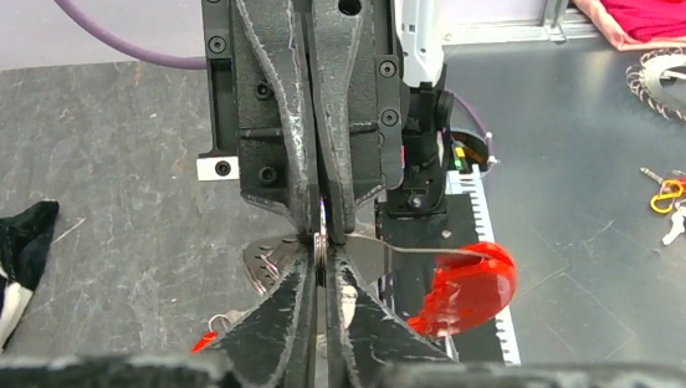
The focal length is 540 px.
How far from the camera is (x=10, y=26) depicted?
35.32 inches

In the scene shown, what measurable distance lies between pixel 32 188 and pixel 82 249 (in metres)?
0.15

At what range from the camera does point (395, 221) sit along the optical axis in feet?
2.09

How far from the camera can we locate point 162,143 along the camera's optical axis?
0.76m

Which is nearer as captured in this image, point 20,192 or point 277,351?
point 277,351

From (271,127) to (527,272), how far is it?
0.46 m

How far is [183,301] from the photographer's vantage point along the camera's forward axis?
58.4 centimetres

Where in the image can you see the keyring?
(321, 249)

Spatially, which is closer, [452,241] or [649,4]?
[452,241]

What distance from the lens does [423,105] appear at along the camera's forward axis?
22.86 inches

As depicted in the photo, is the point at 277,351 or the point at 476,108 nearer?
the point at 277,351

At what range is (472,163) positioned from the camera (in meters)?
0.69

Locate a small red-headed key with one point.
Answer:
[205,342]

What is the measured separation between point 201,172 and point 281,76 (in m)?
0.07

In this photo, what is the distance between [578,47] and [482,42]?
14.5 centimetres

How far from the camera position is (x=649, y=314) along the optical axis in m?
0.54

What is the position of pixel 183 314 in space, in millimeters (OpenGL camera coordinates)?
(-173, -129, -574)

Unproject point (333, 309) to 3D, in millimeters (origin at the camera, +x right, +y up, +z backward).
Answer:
(-2, -21, -98)

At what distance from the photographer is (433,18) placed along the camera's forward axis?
0.53m
